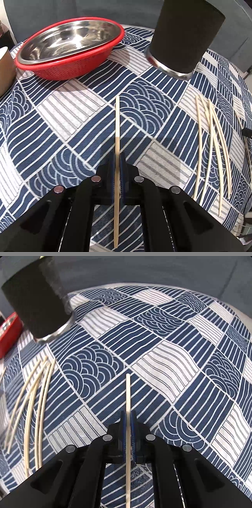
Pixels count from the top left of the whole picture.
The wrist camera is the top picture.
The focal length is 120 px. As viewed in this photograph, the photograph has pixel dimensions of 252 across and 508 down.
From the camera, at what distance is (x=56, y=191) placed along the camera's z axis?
0.06m

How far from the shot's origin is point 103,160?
127mm

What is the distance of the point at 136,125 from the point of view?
0.15 m

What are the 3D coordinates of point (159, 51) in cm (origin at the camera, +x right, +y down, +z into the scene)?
(6.4, -13.5, 17.9)

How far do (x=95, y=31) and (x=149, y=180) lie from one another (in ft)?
0.80

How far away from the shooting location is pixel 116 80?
173 millimetres

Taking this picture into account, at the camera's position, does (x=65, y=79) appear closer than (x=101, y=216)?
No

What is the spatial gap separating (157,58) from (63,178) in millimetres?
241

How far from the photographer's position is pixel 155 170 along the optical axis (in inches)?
5.20

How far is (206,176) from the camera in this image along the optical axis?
0.450ft

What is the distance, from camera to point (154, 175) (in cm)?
13.0

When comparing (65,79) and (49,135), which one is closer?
(49,135)

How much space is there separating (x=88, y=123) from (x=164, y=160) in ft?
0.34

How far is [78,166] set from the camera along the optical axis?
0.391ft

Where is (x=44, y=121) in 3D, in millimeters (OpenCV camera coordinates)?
(-106, -6, 129)

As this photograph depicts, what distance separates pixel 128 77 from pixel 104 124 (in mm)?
87

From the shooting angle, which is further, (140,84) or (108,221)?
(140,84)
